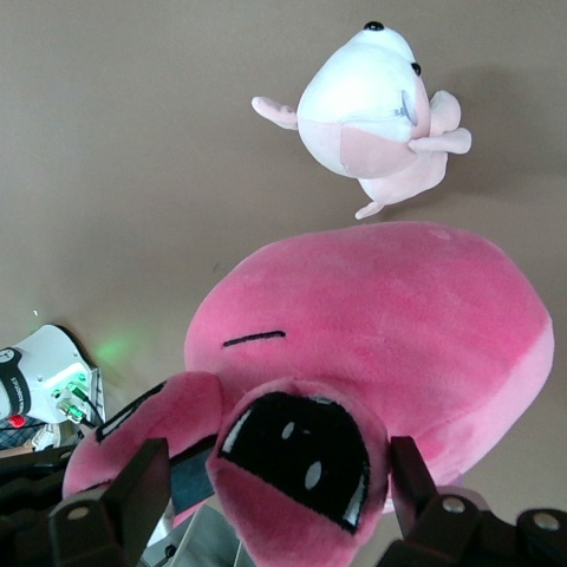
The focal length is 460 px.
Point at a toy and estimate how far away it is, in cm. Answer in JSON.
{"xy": [366, 121], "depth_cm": 32.2}
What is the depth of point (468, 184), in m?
0.463
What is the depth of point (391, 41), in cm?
32.7
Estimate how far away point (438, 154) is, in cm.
44.1
